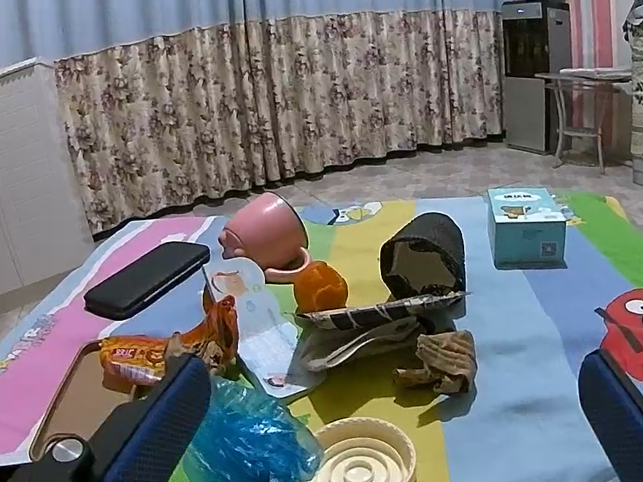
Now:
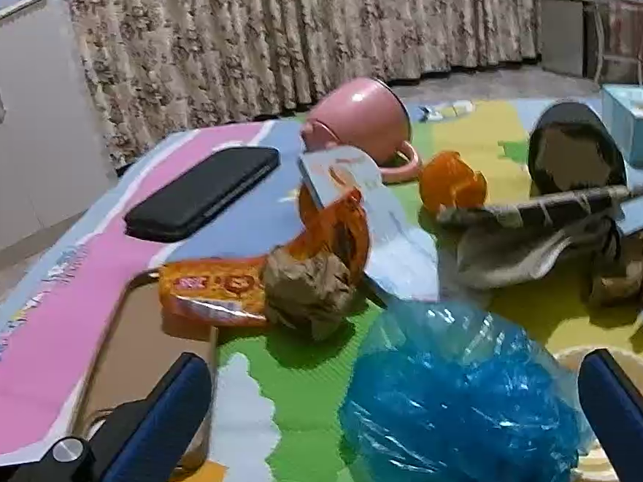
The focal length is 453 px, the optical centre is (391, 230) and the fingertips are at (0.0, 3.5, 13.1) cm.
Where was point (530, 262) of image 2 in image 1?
[333, 355]
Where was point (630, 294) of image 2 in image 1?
[425, 381]
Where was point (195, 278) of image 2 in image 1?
[127, 350]
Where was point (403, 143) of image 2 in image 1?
[299, 248]
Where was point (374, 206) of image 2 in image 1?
[256, 304]
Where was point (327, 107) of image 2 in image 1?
[240, 216]
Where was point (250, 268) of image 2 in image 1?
[165, 345]
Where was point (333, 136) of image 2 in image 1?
[240, 244]
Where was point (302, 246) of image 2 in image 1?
[200, 332]
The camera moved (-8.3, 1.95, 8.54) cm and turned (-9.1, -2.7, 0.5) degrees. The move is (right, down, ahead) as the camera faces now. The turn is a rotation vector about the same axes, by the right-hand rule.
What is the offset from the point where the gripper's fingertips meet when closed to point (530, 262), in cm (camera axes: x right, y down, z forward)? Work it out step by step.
Match in image 1: (333, 355)
Lens distortion: small
Without the rotation = (333, 355) rotated by (9.1, 2.7, -0.5) degrees = (357, 280)
Disparity in x = 357 − 530 = -173 px
Pixels from centre = 357 − 391 = -34 px
Depth = (focal length × move right − pixels from centre × move ahead) ÷ disparity = (453 × (-8.3) − (-34) × 8.54) ÷ (-173) = (-3759.9 − (-290.36)) ÷ (-173) = -3469.54 ÷ (-173) = 20.1 cm
Right of the camera ≈ 6.4 cm
Down from the camera ≈ 1.5 cm
From the fingertips = (right, down, depth) − fingertips = (6.4, 1.5, 20.1) − (0.0, 3.5, 13.1) = (6.4, -2.0, 7.0) cm
Between the fingers? no
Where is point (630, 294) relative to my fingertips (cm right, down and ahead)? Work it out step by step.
Match in image 1: (425, 381)
Lens distortion: too large to triangulate
Depth ≈ 20.2 cm
Right of the camera ≈ 11.9 cm
Down from the camera ≈ 3.2 cm
From the fingertips = (right, down, depth) − fingertips = (11.9, 3.2, 20.2) − (0.0, 3.5, 13.1) = (11.9, -0.3, 7.1) cm
Between the fingers? no
